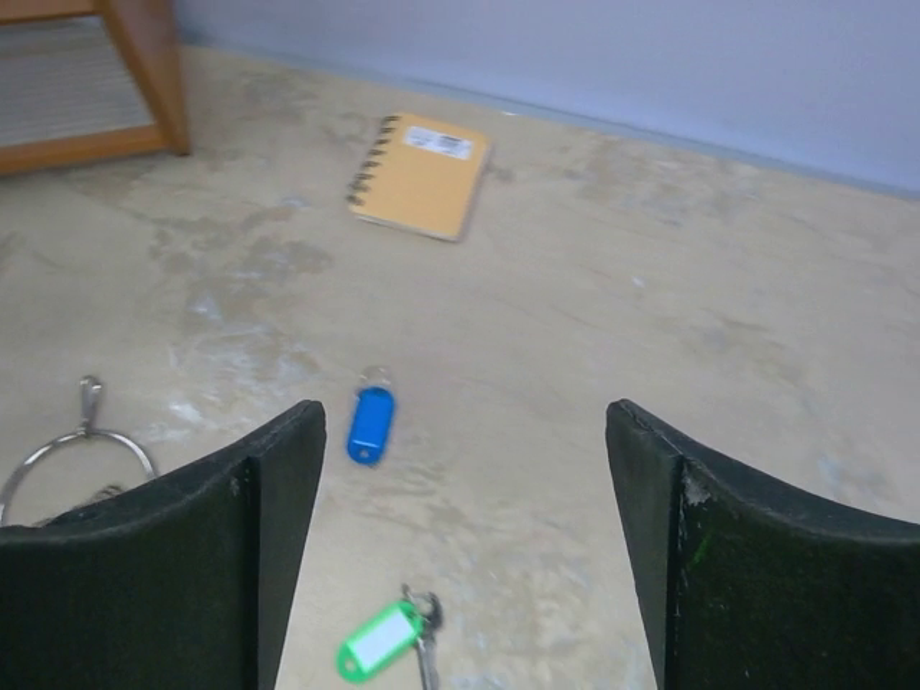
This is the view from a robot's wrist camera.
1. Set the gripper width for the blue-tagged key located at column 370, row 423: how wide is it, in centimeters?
Approximately 2.2 centimetres.
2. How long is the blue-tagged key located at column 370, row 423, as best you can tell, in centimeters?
Approximately 6.3 centimetres.
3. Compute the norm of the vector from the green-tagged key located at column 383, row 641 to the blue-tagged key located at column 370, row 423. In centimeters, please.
Approximately 11.9 centimetres.
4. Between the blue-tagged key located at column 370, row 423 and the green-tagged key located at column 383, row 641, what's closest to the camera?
The green-tagged key.
